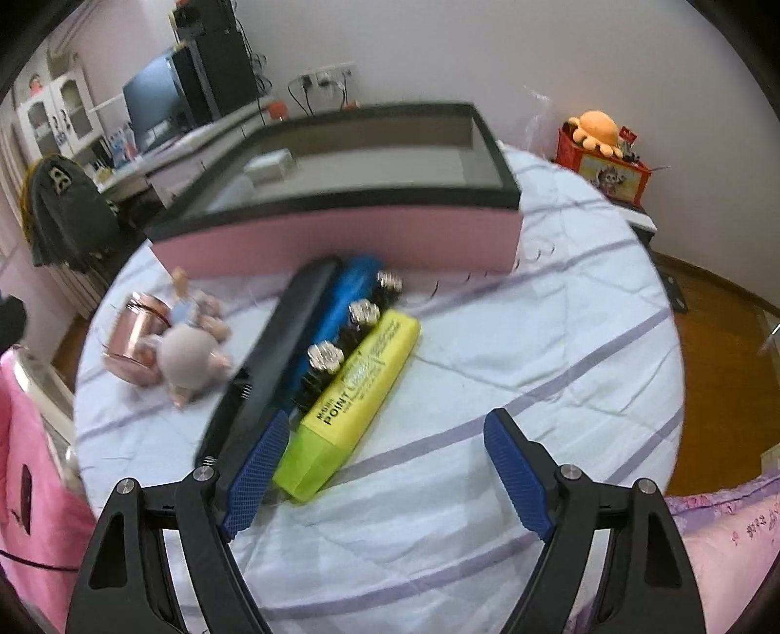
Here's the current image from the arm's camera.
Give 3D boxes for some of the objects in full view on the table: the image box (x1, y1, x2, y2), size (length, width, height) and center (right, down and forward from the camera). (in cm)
black hair clip: [292, 341, 345, 414], [3.3, 1.5, 1.9], [-3.4, 2.9, 13.5] cm
black hair clip: [336, 298, 381, 357], [2.8, 1.4, 1.7], [-1.6, 0.7, 15.2] cm

